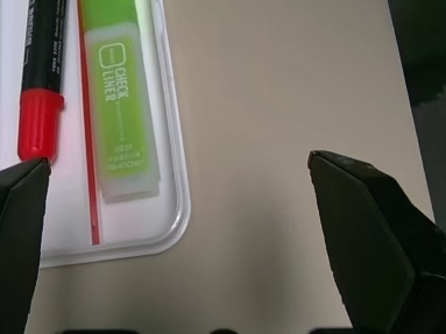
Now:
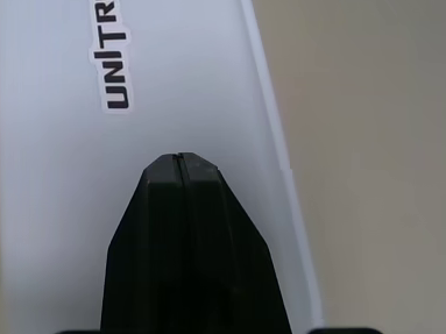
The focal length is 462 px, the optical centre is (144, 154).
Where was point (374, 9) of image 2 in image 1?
[260, 15]
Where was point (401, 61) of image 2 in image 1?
[276, 48]
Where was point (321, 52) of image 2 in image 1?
[225, 43]
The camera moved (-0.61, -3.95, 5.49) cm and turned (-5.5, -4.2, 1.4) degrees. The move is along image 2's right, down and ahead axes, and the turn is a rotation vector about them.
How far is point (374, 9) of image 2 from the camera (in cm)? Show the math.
In image 1: (260, 15)
Lens distortion: small
Corrected for the turn = (260, 15) rotated by (5.5, 4.2, -1.4) degrees = (297, -42)
Shift in x = 297 − 374 = -77 px
Pixels from centre = 297 − 144 = 153 px
Depth = (focal length × move right − pixels from centre × move ahead) / shift = (462 × (-0.61) − 153 × 5.49) / (-77) = (-281.82 − 839.97) / (-77) = -1121.79 / (-77) = 14.6 cm
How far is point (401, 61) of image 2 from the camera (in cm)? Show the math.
In image 1: (276, 48)
Lens distortion: small
Corrected for the turn = (276, 48) rotated by (5.5, 4.2, -1.4) degrees = (314, -7)
Shift in x = 314 − 401 = -87 px
Pixels from centre = 314 − 144 = 170 px
Depth = (focal length × move right − pixels from centre × move ahead) / shift = (462 × (-0.61) − 170 × 5.49) / (-87) = (-281.82 − 933.3) / (-87) = -1215.12 / (-87) = 14.0 cm
